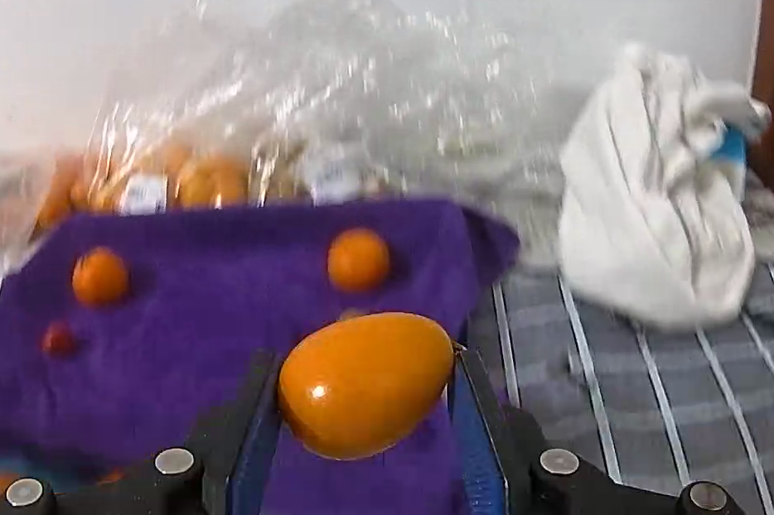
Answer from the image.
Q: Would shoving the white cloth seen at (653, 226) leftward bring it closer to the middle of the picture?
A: yes
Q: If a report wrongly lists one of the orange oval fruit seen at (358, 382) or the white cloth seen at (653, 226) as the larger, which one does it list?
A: the orange oval fruit
